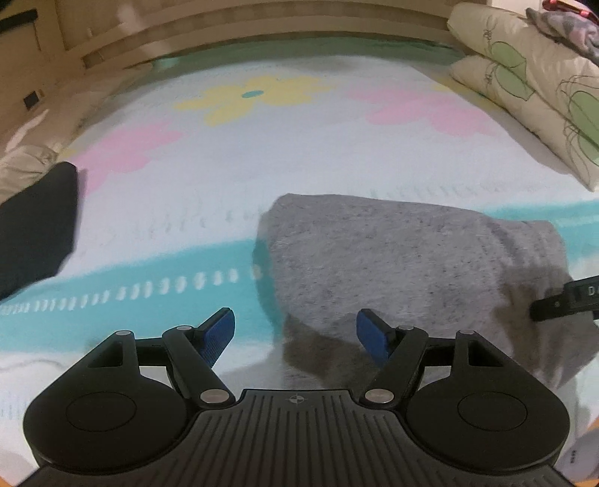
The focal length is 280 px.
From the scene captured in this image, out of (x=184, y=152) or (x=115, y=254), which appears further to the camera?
(x=184, y=152)

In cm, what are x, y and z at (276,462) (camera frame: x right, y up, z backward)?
(-0.5, -3.9, -4.4)

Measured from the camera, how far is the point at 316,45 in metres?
0.83

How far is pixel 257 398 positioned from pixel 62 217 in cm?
46.7

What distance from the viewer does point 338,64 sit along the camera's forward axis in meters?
0.69

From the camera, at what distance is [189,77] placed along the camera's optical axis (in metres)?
0.70

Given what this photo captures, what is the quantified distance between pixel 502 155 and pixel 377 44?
2.707ft

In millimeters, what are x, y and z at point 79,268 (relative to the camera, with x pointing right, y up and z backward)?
(-284, -13, -280)

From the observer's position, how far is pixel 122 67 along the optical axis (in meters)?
0.83

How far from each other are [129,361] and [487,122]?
2.324 ft

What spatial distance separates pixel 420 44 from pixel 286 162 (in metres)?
1.13

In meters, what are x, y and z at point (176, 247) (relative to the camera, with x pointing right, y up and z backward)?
(-0.138, 0.012, -0.290)

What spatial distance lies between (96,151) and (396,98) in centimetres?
68.3

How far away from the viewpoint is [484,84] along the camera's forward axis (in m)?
0.52

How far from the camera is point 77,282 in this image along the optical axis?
0.875ft

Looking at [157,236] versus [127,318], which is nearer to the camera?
[127,318]

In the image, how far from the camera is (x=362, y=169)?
0.36m

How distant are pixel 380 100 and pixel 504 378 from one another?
0.60m

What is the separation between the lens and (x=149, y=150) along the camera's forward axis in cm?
44.1

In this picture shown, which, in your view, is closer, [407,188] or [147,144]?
[407,188]

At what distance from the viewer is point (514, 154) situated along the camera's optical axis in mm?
403

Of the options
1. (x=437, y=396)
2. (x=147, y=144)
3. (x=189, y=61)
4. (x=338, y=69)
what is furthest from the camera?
(x=189, y=61)

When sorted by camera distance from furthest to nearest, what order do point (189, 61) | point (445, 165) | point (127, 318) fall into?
1. point (189, 61)
2. point (445, 165)
3. point (127, 318)
